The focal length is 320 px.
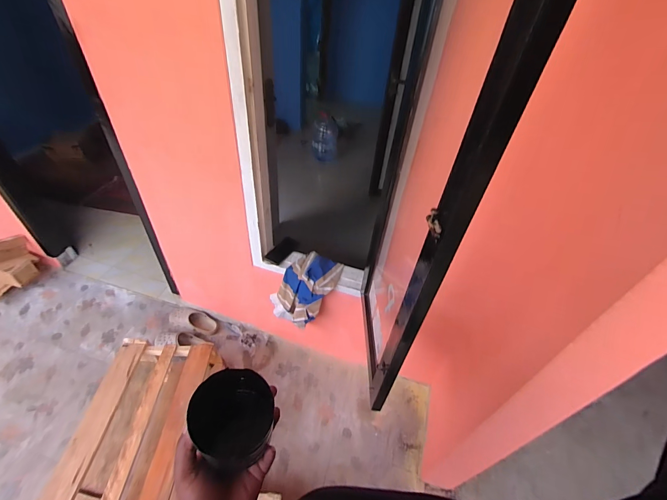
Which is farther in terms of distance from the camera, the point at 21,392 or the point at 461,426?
the point at 21,392

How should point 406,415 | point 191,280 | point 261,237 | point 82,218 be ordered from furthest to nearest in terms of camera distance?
1. point 82,218
2. point 191,280
3. point 406,415
4. point 261,237

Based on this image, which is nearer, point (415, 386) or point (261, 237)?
point (261, 237)

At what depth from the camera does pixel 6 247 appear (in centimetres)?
173.5

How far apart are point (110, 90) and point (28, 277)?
141.0cm

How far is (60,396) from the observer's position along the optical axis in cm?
146.1

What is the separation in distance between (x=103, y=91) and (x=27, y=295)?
57.70 inches

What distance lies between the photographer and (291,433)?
1.398 meters

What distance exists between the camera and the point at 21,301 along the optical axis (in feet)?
5.863

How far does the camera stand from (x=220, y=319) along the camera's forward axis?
1.742 metres

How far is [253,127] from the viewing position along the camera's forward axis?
0.990 m

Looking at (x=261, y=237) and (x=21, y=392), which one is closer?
(x=261, y=237)

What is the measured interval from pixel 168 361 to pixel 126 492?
40.9 cm

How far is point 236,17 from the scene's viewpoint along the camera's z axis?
785 millimetres

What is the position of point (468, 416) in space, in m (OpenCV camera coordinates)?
(0.458, 0.566, 1.099)

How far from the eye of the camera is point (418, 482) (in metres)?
1.282

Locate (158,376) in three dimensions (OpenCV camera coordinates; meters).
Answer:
(-0.643, 0.467, 1.193)

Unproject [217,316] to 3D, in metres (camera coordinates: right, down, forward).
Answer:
(-0.624, 0.361, 1.747)

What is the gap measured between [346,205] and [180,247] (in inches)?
37.34

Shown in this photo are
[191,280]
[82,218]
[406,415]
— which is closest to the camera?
[406,415]

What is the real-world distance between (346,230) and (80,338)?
5.024 feet

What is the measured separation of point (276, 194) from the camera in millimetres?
2122

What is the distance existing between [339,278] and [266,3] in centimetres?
128.4
